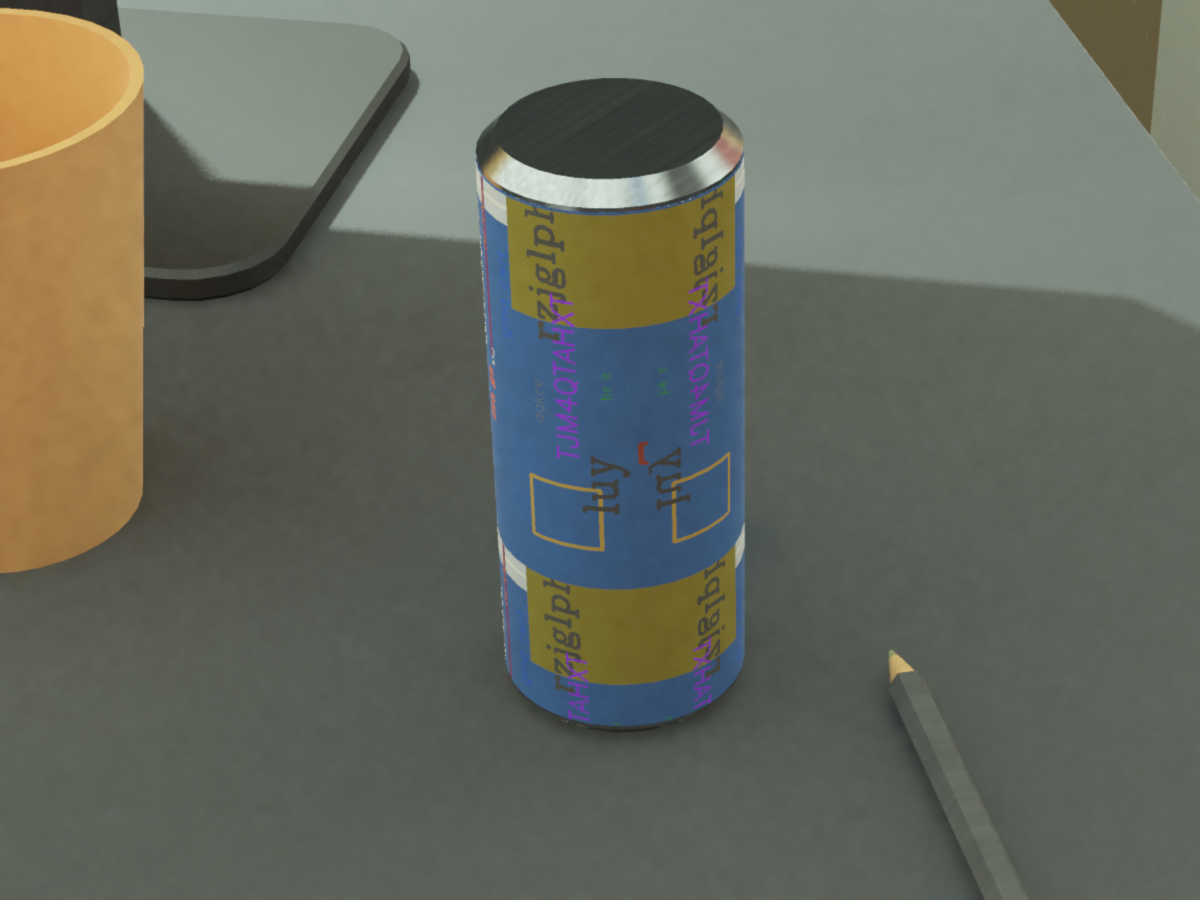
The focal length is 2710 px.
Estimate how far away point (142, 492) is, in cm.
67.1
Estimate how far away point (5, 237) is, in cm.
58.6
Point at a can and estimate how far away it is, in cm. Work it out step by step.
Position in the image: (617, 397)
Edge pixels: (609, 78), (609, 731)
Size in pixels = 731 - 78 = 653 px
Real size ~ 13.9 cm
Depth = focal length * real size / size in pixels = 2710 * 13.9 / 653 = 57.7 cm
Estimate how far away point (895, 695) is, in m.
0.586
